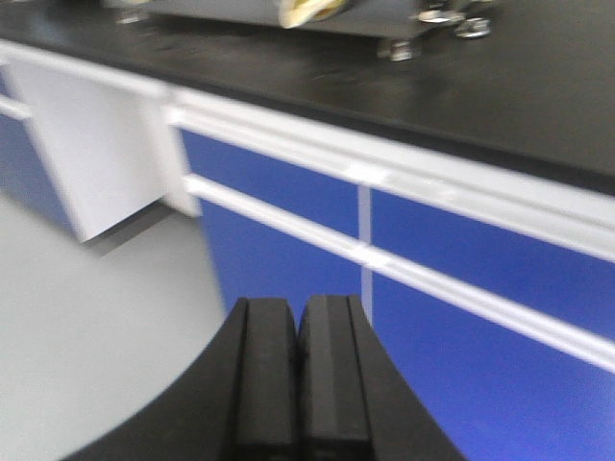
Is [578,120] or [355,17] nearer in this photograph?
[578,120]

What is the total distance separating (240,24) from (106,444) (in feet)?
3.024

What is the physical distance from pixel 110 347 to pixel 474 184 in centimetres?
109.1

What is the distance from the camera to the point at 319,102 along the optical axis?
1.975ft

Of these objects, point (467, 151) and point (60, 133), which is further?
point (60, 133)

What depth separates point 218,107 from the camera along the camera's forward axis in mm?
744

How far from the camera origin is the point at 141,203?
162.7cm

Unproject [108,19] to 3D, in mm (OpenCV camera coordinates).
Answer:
(-407, -410, 1037)

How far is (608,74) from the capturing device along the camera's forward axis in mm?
590

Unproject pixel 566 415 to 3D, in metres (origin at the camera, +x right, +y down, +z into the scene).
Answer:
(0.351, 0.269, 0.616)

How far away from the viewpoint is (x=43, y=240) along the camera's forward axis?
5.526 ft

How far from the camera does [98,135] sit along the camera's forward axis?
55.99 inches

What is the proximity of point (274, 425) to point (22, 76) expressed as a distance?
1.379 meters

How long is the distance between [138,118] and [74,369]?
2.504 ft

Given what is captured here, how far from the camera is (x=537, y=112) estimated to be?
51.8cm

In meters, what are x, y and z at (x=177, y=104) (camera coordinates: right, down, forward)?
(-0.203, -0.179, 0.815)

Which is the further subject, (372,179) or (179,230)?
(179,230)

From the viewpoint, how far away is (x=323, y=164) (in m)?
0.659

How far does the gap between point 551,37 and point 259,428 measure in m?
0.805

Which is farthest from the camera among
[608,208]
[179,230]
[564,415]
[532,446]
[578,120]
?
[179,230]

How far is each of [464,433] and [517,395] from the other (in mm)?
167

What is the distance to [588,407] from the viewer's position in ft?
1.926

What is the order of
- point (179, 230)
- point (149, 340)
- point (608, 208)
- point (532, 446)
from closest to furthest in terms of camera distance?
point (608, 208)
point (532, 446)
point (149, 340)
point (179, 230)
